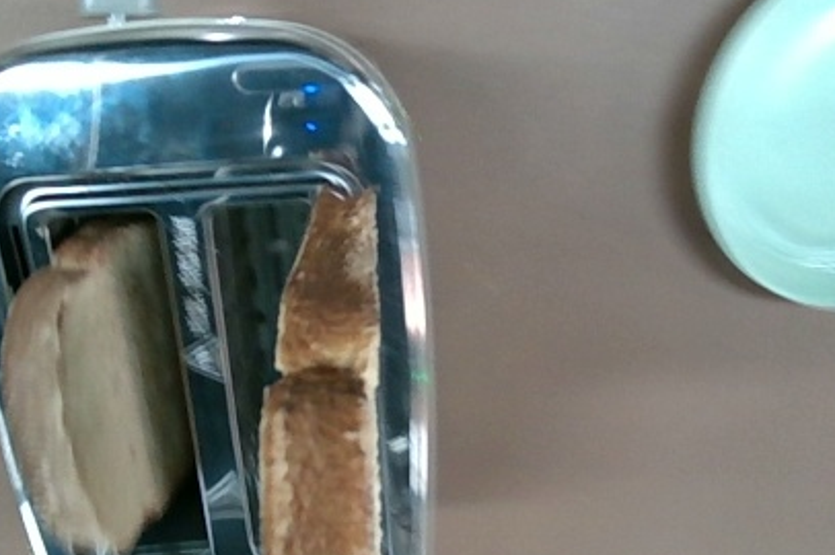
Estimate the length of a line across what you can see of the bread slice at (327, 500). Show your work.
Real size ~ 1.9 cm
Opposite edges: (259, 502), (378, 499)
Size in pixels = sqrt((378 - 259)**2 + (502 - 499)**2) = 119 px
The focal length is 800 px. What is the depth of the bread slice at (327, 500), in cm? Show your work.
Distance from the camera = focal length * real size / size in pixels = 800 * 1.9 / 119 = 12.8 cm
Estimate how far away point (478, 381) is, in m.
0.489
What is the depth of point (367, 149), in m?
0.255
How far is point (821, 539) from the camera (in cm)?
55.2
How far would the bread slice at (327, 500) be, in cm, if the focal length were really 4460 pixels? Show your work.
Distance from the camera = focal length * real size / size in pixels = 4460 * 1.9 / 119 = 71.2 cm
